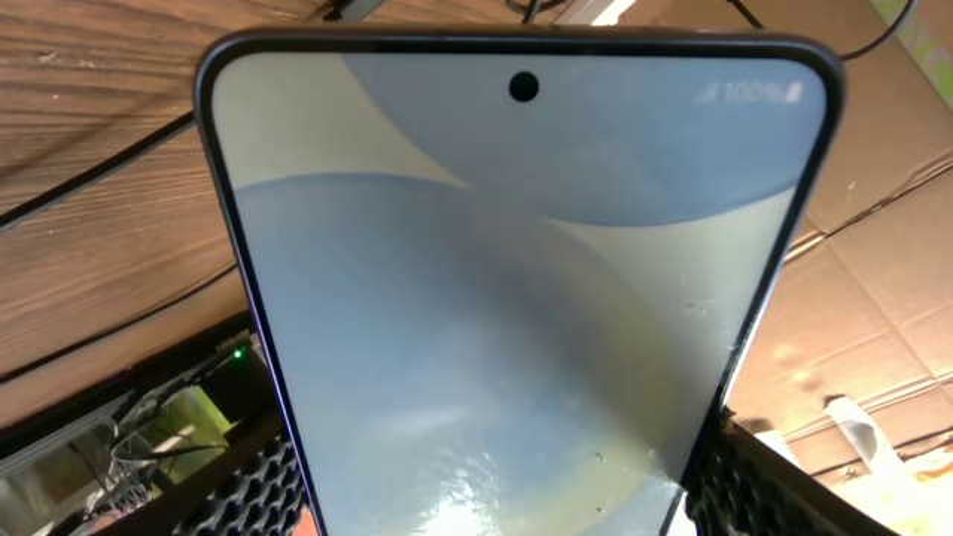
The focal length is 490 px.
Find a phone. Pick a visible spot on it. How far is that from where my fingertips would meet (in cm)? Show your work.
Where the fingertips would meet: at (473, 440), depth: about 9.5 cm
Phone: at (514, 192), depth: about 6.7 cm
Forward = object depth - fingertip depth = 6.7 - 9.5 = -2.8 cm
Right of the fingertips: about 0.6 cm
Down from the fingertips: about -4.4 cm
Straight-line distance = sqrt(forward^2 + right^2 + down^2) = sqrt((-2.8)^2 + 0.6^2 + (-4.4)^2) = 5.2 cm
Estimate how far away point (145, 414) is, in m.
0.440
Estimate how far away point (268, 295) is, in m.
0.076
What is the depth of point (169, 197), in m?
0.225
